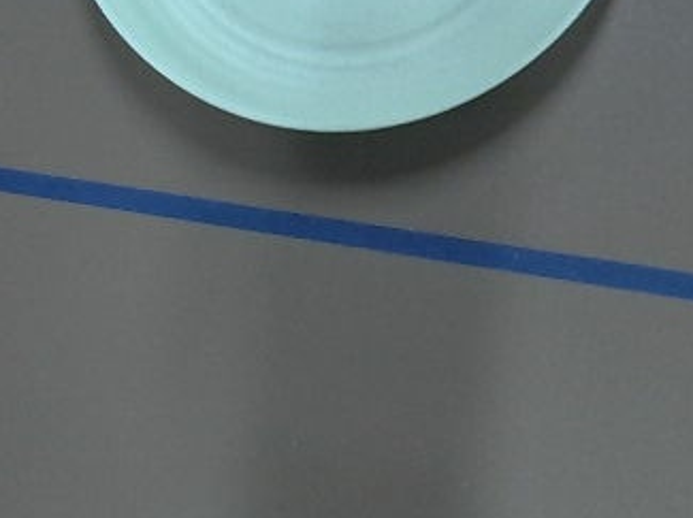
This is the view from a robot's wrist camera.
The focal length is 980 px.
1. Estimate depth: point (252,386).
15.7 inches
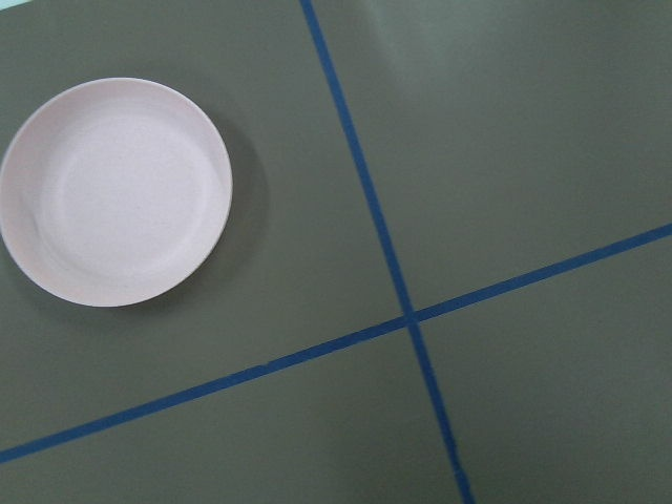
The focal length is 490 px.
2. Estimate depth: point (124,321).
17.1 inches
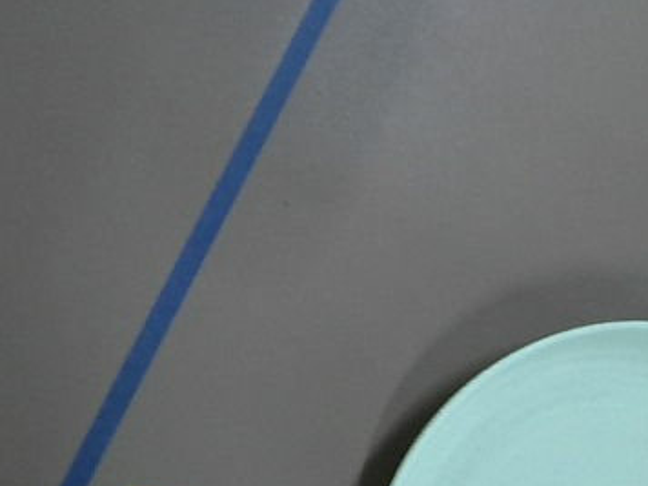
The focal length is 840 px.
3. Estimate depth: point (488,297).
14.9 inches
